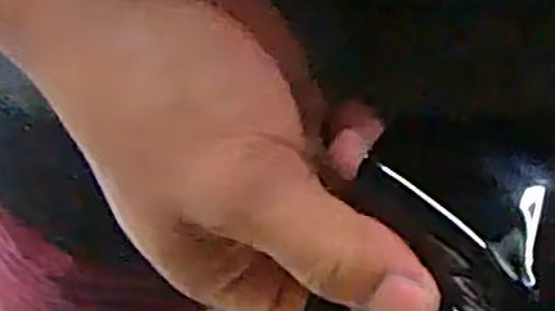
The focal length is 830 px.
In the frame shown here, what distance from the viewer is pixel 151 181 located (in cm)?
19.9

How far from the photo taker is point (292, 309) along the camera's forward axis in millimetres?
223

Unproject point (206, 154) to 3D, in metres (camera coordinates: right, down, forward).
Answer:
(-0.017, 0.000, 0.194)

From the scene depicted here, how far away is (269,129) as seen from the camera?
0.196 meters

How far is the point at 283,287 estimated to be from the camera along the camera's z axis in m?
0.222

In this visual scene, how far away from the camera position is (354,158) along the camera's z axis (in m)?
0.213

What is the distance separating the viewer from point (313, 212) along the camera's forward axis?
199 mm

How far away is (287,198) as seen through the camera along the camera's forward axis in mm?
197

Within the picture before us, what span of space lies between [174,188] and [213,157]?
0.043 feet

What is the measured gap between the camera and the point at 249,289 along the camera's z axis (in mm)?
220

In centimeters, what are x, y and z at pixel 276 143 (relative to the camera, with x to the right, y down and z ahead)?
(0.0, -0.3, 19.6)

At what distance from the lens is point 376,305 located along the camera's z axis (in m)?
0.203

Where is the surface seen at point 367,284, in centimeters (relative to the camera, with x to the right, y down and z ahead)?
(2.2, 3.2, 20.2)
